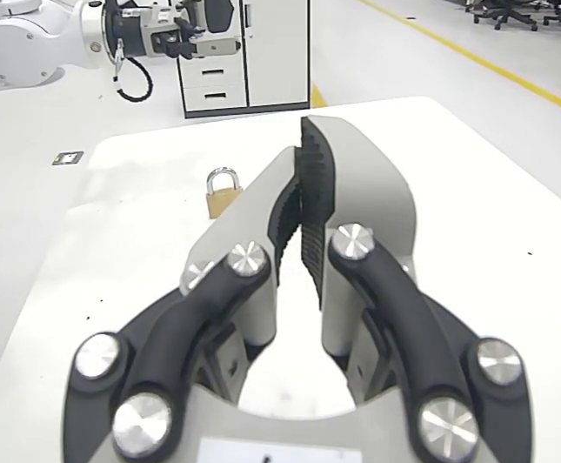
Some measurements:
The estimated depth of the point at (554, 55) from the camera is 125.2 in.
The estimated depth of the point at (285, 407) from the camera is 12.6 in.
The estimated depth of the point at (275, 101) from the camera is 95.3 in.
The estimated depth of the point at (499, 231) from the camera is 17.5 in.
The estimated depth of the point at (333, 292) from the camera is 3.8 in.
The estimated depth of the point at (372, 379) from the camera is 3.4 in.
